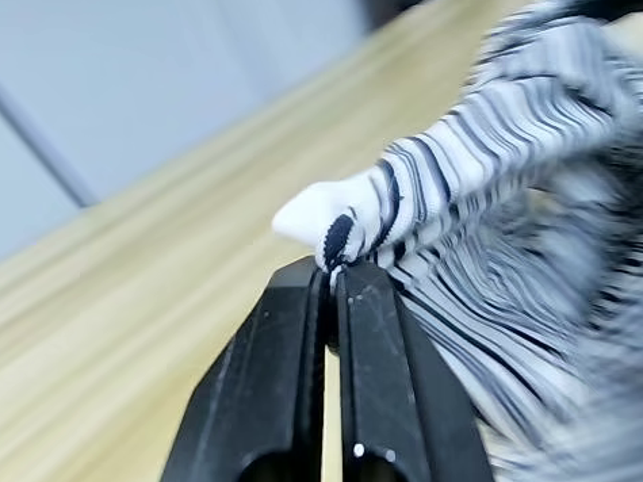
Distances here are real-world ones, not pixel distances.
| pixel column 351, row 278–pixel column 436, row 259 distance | 5.8 cm |
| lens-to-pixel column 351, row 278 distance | 7.9 cm |
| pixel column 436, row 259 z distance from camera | 12.8 cm |
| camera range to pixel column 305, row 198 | 10.1 cm |
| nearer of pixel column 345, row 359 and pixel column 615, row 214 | pixel column 345, row 359 |
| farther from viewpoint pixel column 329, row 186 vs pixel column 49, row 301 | pixel column 49, row 301 |
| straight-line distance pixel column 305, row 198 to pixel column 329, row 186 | 0.7 cm |
